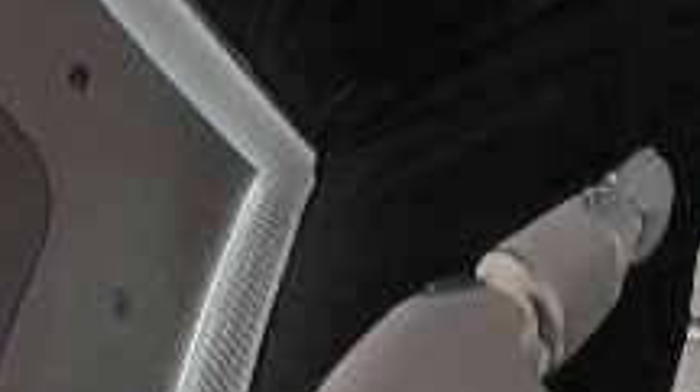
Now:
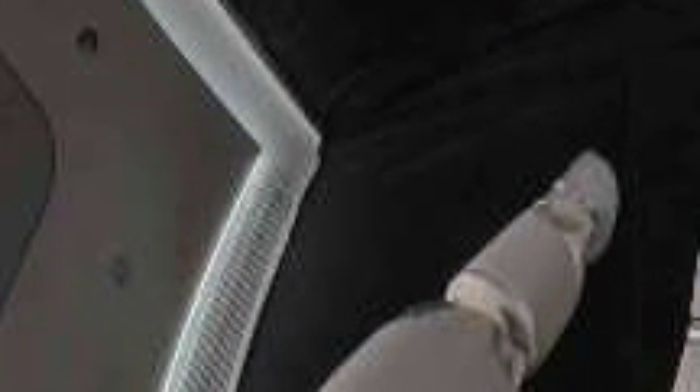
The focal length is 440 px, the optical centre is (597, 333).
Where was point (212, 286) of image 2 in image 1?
[214, 313]
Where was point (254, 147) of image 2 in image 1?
[250, 170]
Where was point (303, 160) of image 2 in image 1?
[299, 180]
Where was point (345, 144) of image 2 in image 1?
[341, 159]
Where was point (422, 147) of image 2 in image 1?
[417, 154]
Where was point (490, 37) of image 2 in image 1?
[479, 38]
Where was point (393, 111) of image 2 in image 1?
[387, 123]
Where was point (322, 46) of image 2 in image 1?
[312, 65]
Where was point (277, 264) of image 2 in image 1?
[278, 286]
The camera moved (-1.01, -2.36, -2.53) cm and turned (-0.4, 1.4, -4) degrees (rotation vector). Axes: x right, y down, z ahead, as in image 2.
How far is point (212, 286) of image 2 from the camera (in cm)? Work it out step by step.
Match in image 1: (214, 313)
Lens distortion: too large to triangulate
Depth ≈ 107.3 cm
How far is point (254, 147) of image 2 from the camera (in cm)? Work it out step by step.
Match in image 1: (250, 170)
Lens distortion: too large to triangulate
Depth ≈ 118.7 cm
